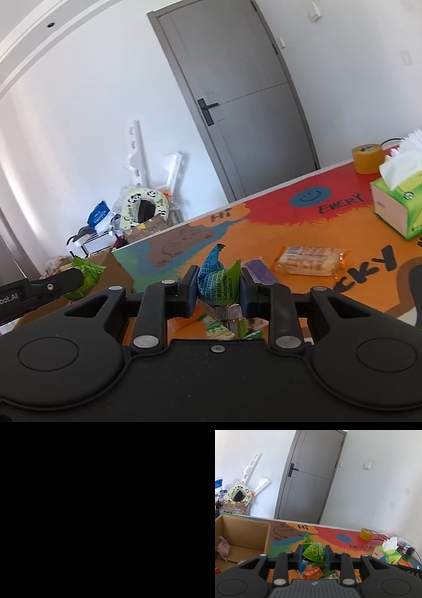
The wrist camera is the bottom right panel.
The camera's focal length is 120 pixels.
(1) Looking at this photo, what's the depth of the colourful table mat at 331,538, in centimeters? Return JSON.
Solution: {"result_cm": 54.5}
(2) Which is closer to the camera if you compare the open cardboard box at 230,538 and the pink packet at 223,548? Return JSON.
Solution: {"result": "pink packet"}
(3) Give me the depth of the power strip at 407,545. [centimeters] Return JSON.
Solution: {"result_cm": 64.2}
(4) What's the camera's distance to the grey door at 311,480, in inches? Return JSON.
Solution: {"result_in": 76.1}
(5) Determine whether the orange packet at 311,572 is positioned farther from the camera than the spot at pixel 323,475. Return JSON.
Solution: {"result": false}
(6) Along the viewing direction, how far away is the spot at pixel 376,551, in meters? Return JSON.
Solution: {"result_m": 0.448}
